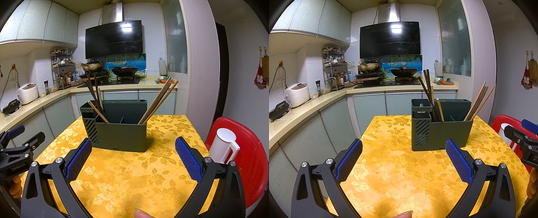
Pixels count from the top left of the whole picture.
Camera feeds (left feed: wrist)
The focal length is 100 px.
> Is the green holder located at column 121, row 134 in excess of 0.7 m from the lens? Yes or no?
no
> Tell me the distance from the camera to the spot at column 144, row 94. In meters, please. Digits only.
1.005
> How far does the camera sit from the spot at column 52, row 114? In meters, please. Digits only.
0.779
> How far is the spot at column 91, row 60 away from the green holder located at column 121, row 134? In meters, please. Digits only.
1.541
